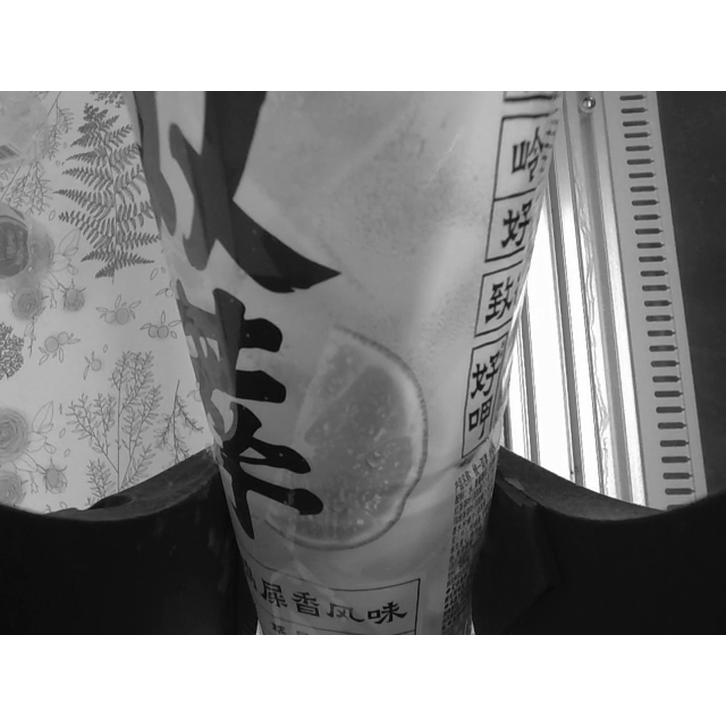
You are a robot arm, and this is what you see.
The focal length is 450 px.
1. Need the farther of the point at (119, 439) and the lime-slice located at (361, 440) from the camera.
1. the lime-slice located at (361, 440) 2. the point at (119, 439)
2
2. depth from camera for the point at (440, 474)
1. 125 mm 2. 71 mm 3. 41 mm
2
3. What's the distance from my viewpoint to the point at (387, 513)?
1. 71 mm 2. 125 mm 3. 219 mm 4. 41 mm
1
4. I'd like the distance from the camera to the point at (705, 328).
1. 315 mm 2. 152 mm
1
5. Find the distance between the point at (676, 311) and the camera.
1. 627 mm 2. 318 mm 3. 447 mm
2
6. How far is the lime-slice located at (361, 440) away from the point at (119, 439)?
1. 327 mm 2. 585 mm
1
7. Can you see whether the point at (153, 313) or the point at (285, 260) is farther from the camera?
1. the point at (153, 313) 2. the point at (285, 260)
1
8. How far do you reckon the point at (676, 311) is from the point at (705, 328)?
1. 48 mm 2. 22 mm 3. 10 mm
2
